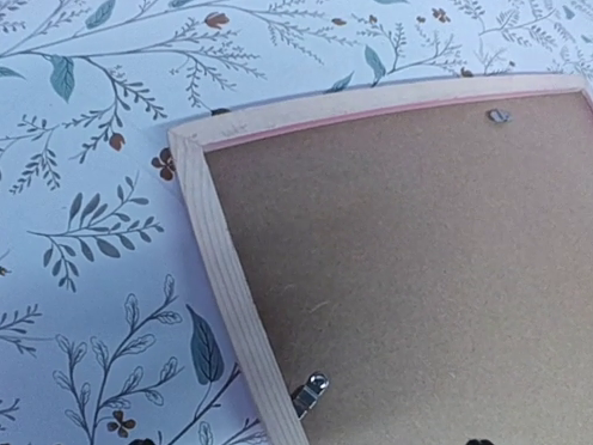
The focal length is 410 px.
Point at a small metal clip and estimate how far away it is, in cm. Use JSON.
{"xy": [306, 396], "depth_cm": 17.6}
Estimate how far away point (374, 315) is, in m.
0.193
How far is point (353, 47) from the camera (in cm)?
23.5
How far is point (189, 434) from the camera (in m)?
0.161
